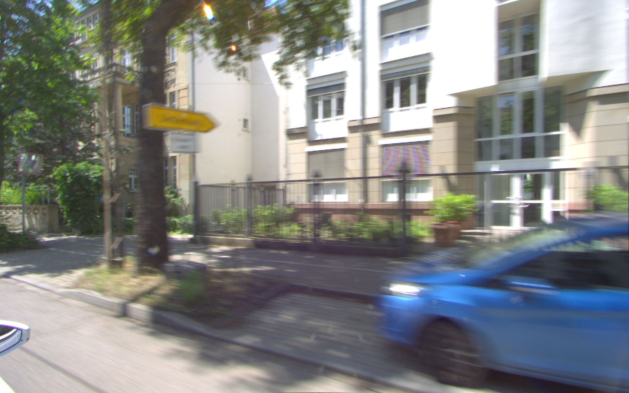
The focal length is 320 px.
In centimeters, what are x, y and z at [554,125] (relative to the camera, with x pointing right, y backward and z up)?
(1051, -1413, 323)

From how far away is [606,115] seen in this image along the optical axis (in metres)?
10.5

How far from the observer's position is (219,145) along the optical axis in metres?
22.4

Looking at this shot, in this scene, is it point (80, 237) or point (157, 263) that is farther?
point (80, 237)

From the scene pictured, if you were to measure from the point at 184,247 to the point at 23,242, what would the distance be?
5754mm

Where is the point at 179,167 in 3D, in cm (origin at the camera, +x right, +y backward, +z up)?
(-873, -2067, 216)

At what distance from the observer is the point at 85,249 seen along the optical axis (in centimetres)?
1049

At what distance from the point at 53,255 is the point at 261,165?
1631 centimetres

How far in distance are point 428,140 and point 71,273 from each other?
12402 mm

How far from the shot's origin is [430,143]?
43.6ft

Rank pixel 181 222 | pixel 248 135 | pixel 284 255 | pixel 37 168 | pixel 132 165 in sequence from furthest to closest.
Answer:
pixel 248 135 → pixel 132 165 → pixel 181 222 → pixel 37 168 → pixel 284 255

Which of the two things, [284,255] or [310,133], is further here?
[310,133]

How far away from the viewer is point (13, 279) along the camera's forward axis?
6.97 m

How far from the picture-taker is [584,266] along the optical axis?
11.5ft

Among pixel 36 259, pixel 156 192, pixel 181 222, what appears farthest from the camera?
pixel 181 222

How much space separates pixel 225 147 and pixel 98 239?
11675 mm

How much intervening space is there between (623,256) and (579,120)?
1019cm

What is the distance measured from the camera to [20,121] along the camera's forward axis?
540 inches

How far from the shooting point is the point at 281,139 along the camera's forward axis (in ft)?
79.6

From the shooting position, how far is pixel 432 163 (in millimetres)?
13128

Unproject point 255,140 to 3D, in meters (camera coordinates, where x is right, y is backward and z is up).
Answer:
(-4.69, -25.21, 4.71)

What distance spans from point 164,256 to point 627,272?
660 cm

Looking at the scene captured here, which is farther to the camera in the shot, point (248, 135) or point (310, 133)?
point (248, 135)
